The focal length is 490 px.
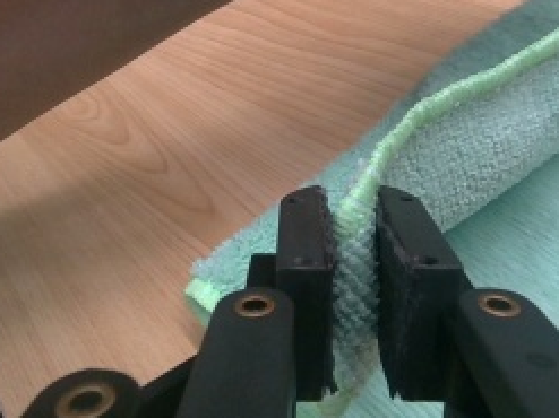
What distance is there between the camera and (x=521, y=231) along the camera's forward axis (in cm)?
15.7

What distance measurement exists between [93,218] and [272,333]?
7.00 inches

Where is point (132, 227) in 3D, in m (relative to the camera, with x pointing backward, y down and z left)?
(-0.211, 0.007, 0.062)

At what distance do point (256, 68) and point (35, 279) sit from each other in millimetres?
150

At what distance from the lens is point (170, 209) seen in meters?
0.21

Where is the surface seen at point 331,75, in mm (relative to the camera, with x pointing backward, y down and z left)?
(-244, -67, -26)

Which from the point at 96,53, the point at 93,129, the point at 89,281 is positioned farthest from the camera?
the point at 93,129

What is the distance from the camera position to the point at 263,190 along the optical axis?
0.20 meters

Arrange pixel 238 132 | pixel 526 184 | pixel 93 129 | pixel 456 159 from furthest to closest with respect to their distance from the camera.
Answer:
1. pixel 93 129
2. pixel 238 132
3. pixel 526 184
4. pixel 456 159

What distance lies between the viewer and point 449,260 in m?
0.07

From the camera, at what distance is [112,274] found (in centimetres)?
19.6

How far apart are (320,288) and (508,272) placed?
99 millimetres

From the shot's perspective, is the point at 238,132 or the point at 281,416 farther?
the point at 238,132

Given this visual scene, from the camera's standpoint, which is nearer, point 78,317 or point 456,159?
point 456,159

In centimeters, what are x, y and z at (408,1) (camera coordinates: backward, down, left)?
(-27.2, -11.8, -7.3)

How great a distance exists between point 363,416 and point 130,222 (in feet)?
0.42

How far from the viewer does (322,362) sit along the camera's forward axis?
0.08m

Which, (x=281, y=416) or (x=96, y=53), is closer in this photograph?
(x=281, y=416)

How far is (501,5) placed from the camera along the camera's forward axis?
24.4 cm

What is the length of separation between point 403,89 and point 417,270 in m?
0.17

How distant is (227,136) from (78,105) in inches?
4.54

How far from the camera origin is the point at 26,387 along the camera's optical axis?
17.3 centimetres

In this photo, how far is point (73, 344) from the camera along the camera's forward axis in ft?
0.59
